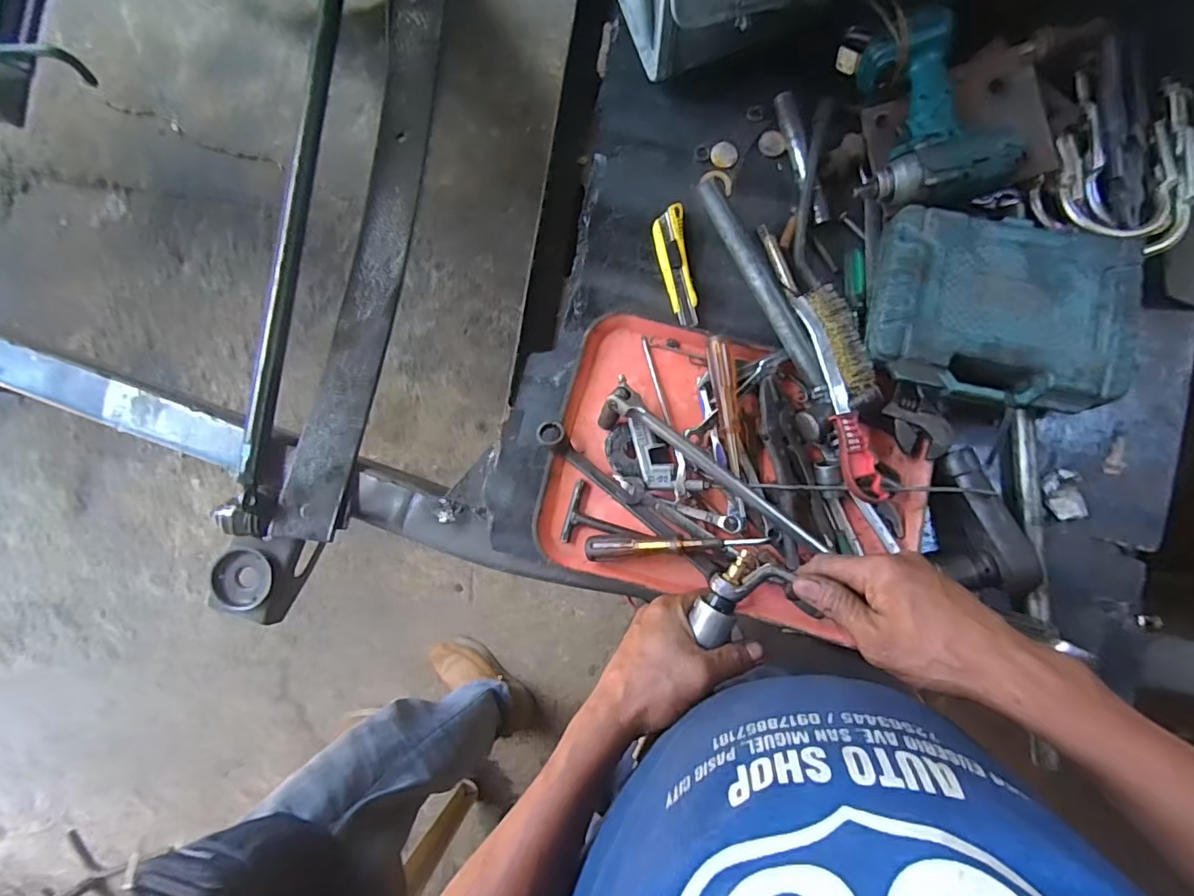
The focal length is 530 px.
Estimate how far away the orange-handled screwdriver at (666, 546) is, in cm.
55.1
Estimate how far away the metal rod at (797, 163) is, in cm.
64.7
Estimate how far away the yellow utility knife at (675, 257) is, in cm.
63.8
